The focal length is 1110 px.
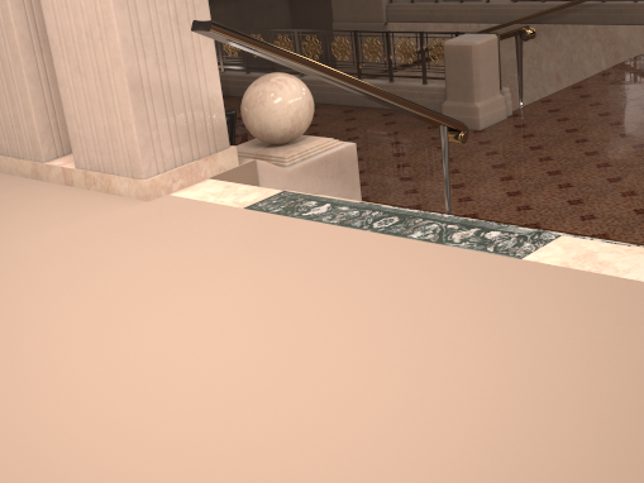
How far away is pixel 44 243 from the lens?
607 cm

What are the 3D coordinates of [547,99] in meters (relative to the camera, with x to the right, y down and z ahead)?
(2.26, -1.41, 11.68)

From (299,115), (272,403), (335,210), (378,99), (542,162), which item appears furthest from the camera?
(542,162)

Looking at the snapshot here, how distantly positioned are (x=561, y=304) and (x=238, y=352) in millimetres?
1301

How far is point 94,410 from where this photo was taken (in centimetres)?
409

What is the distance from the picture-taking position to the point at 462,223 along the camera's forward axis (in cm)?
557

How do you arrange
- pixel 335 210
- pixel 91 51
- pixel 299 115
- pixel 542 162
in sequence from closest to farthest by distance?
pixel 335 210, pixel 91 51, pixel 299 115, pixel 542 162

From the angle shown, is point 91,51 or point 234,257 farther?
point 91,51

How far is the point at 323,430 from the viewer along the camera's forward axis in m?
3.76

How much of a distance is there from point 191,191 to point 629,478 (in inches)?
153

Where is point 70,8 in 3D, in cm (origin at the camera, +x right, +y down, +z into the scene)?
(-145, -133, 650)

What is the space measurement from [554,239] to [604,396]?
5.02 feet

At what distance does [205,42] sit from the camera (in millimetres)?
6759

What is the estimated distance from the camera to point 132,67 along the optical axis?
638 centimetres

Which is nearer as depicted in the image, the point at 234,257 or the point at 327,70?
the point at 234,257

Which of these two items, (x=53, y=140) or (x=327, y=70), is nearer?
(x=327, y=70)

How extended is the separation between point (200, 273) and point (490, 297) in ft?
4.73

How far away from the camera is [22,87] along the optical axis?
23.4 ft

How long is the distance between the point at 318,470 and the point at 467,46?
25.4 feet

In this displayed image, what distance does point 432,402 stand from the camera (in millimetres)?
3863

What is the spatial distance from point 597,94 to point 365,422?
27.9 feet

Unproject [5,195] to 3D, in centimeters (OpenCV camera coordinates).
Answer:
(-203, -30, 710)

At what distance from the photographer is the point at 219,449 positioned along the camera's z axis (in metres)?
3.71
